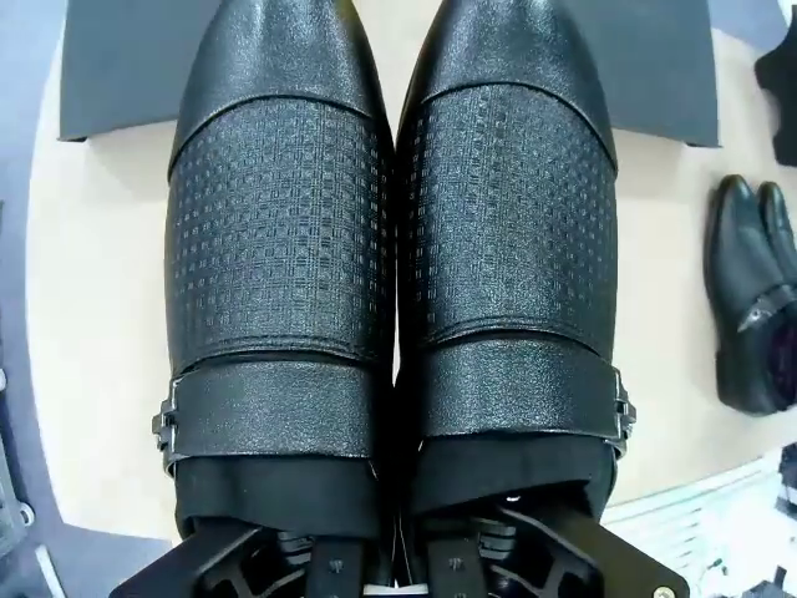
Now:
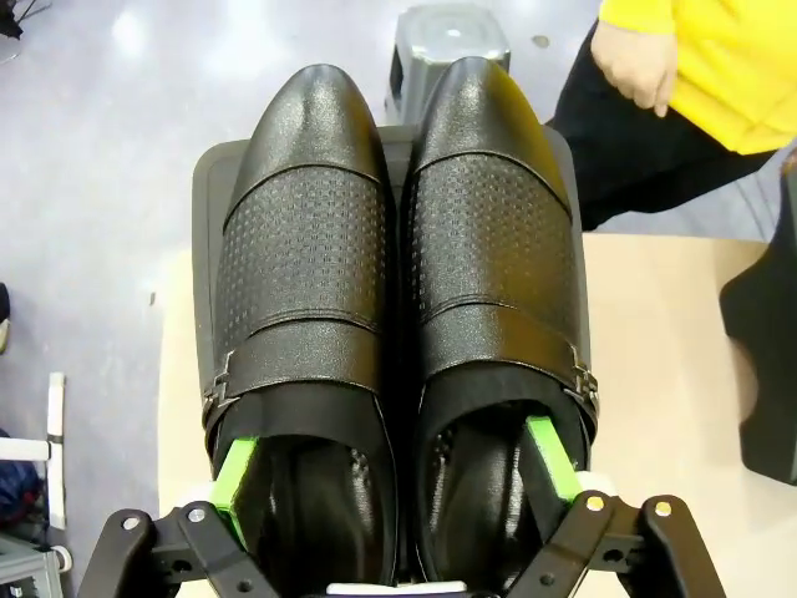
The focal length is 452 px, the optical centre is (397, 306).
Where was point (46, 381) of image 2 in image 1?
out of view
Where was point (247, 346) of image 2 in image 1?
moved
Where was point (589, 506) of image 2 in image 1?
on the gripper
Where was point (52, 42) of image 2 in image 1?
out of view
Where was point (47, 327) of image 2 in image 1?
out of view
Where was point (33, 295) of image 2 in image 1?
out of view
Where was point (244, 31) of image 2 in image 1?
out of view
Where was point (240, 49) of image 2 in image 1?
out of view
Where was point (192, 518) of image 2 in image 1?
on the gripper
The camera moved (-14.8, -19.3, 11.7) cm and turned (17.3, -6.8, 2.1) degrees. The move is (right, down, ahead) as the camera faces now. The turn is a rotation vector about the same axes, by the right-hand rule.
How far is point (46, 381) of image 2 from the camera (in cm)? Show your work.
In image 1: out of view, so can't triangulate
Depth ≈ 121.6 cm
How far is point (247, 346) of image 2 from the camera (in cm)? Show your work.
In image 1: it moved, so can't triangulate
Depth ≈ 13.3 cm
